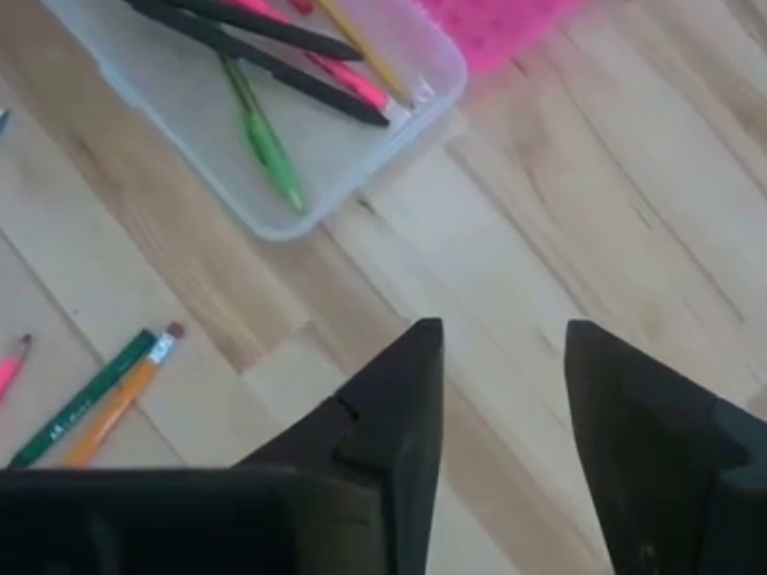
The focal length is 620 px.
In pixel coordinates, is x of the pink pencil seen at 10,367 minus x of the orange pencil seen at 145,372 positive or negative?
negative
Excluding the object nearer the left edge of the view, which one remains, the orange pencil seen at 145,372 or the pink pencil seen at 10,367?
the orange pencil
